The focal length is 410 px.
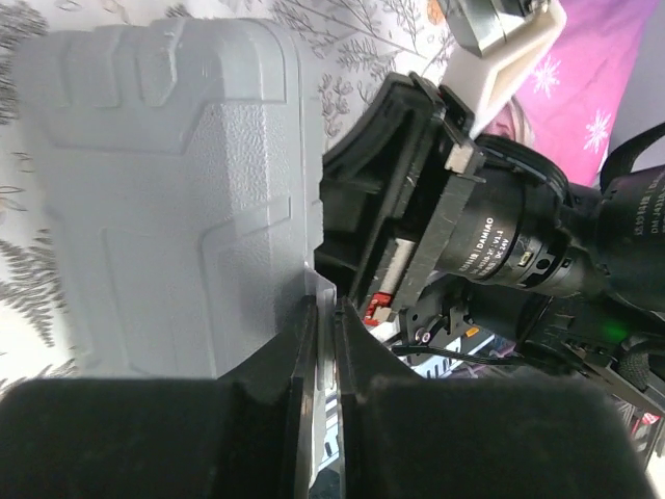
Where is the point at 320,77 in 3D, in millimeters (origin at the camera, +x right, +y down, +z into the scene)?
(-9, -109, 248)

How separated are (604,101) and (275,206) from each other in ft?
1.30

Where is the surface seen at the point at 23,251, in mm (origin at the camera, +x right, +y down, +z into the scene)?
(-148, -2, 189)

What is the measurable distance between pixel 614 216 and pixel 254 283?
13.4cm

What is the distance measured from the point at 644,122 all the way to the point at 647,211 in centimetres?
46.3

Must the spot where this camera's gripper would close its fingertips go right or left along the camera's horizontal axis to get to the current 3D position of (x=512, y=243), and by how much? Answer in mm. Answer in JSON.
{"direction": "right", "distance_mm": 80}

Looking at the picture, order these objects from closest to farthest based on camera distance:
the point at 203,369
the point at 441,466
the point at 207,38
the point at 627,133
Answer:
the point at 441,466
the point at 207,38
the point at 203,369
the point at 627,133

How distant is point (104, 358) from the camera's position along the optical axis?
0.594ft

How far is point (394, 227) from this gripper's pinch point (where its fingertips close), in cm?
4.5

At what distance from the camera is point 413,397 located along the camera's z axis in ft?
0.11

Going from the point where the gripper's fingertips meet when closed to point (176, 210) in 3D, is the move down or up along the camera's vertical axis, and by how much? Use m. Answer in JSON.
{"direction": "up", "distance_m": 0.033}

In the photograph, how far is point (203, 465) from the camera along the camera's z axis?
0.03m

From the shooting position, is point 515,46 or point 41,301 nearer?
point 515,46

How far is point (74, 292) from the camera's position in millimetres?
173

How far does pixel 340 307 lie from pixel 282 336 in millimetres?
32

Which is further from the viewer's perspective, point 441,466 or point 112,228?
point 112,228

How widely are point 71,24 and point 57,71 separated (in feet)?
0.22

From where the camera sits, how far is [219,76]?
4.13 inches

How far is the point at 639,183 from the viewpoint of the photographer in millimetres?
146

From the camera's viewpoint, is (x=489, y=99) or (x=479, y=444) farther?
(x=489, y=99)

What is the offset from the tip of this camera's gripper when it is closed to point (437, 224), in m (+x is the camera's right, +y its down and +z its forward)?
(0.044, -0.031, 0.007)

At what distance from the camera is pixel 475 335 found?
425mm

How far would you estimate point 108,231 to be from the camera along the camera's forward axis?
14.5 cm

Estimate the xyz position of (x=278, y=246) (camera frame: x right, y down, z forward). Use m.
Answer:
(-0.018, -0.003, 0.128)

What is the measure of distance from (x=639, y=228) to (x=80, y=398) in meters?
0.17

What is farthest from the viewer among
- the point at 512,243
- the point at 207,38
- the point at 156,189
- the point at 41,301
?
the point at 41,301

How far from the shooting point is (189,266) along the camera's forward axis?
133 mm
